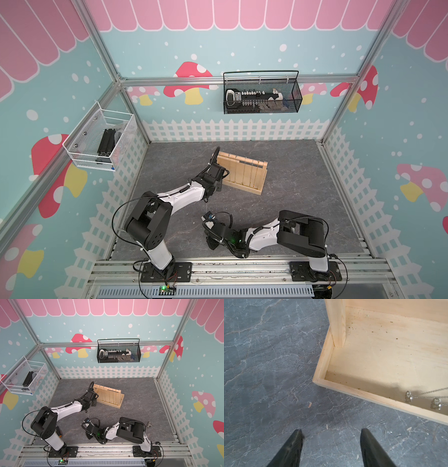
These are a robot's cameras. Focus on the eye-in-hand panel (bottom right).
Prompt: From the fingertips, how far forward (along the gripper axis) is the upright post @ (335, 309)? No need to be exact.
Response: 7 centimetres

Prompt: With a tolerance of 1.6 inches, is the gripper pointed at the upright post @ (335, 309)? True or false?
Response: false

